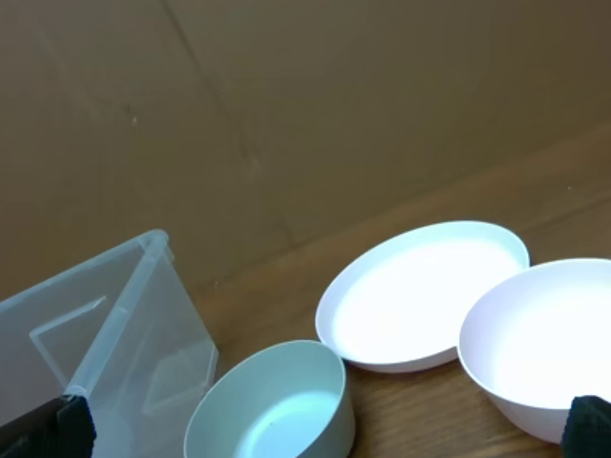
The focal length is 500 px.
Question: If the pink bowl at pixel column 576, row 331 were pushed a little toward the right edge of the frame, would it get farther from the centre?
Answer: yes

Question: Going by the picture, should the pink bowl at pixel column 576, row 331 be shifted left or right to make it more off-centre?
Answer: right

